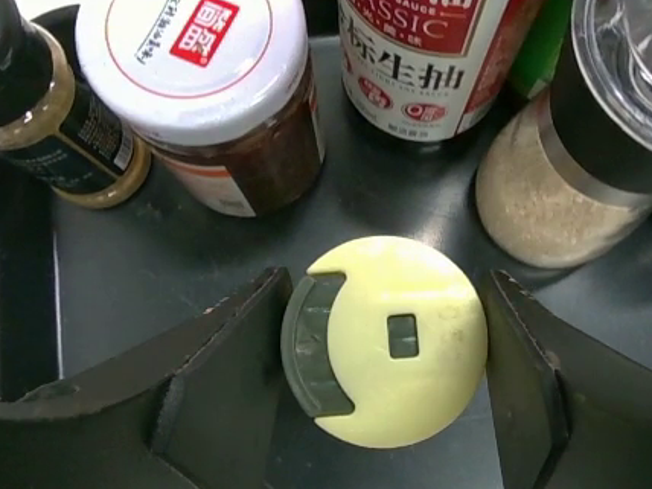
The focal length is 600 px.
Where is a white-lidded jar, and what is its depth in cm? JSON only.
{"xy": [192, 47], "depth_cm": 15.8}
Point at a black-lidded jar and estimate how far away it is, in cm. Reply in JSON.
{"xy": [3, 87], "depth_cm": 15.2}
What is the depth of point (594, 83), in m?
0.126
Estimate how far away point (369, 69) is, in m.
0.192
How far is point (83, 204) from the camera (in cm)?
23.7
